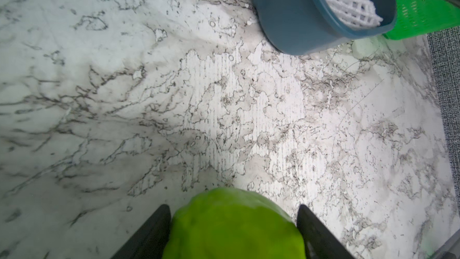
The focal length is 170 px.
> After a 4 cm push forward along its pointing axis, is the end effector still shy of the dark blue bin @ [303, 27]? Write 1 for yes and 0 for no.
1
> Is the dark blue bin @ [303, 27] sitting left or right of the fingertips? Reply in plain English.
Measured against the claw, the dark blue bin @ [303, 27] lies right.
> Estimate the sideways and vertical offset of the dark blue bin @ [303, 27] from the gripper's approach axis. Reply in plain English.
The alignment correction needed for the dark blue bin @ [303, 27] in the gripper's frame is 5.8 cm to the right and 8.3 cm up.
